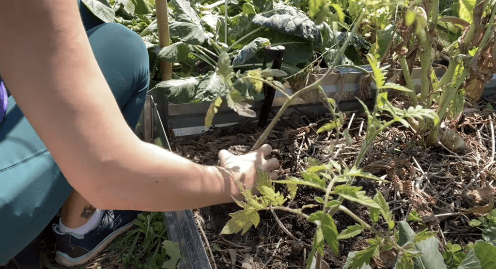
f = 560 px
> Could you estimate how much farther the broad kale leaf seen at <191, 89> is from the camera than the plant stem seen at <305, 88>? Report lengths in mm.
about 355 mm
> How distant is the white sock seen at <85, 227> from the broad kale leaf seen at <191, 89>? Report lengths in mm.
about 365 mm
> What depth does the camera see the white sock at? Report lengths in mm.
about 1137 mm
> More than 1600 mm between the camera and the spot at pixel <10, 55>? Answer yes or no.
no
> What distance separates the plant stem seen at <305, 88> from the spot at pixel <10, 55>? Report lengths in mm.
about 422 mm
